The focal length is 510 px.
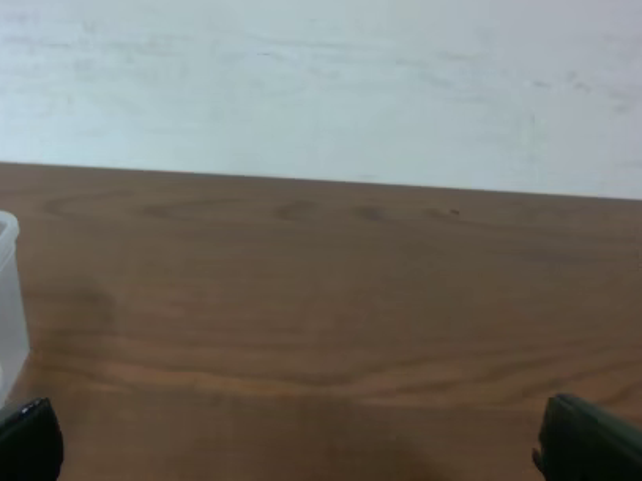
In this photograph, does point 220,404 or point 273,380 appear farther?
point 273,380

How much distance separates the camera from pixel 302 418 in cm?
30.7

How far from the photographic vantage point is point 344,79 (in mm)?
565

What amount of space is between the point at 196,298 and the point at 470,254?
264 mm

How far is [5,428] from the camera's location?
0.076 meters

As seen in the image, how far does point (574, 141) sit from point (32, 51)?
0.618 m

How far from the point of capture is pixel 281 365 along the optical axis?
0.346 metres

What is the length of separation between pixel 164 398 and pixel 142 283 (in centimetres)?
12.9

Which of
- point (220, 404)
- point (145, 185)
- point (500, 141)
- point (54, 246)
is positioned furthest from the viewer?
point (500, 141)

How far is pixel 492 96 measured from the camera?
58.3 centimetres

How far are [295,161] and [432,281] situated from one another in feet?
0.792

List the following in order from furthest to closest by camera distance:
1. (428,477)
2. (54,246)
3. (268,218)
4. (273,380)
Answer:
1. (268,218)
2. (54,246)
3. (273,380)
4. (428,477)

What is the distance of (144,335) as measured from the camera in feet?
1.171

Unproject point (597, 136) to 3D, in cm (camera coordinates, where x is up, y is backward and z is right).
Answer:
(12.0, -61.2, 31.8)

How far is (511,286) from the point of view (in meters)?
0.459

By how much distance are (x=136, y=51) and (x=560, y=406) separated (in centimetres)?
55.6

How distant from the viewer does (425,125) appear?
0.596 m

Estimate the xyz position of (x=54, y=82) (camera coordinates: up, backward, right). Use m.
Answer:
(0.175, -0.551, -0.296)

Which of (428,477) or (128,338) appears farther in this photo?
(128,338)

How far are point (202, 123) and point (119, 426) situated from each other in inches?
15.00

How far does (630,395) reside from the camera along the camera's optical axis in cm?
35.4

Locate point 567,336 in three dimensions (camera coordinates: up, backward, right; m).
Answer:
(-0.074, -0.403, 0.189)

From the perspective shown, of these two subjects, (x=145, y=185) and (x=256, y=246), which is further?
(x=145, y=185)
